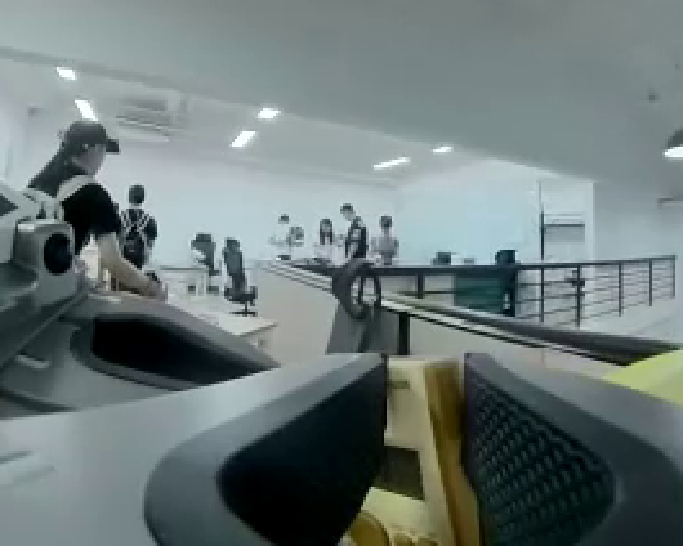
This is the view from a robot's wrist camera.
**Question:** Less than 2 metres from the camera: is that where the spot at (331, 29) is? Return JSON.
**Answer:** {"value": false}

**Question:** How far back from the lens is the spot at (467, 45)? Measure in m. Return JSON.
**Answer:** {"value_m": 3.07}

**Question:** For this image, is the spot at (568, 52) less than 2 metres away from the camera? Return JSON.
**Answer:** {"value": false}

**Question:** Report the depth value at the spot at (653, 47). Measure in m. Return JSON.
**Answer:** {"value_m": 2.67}

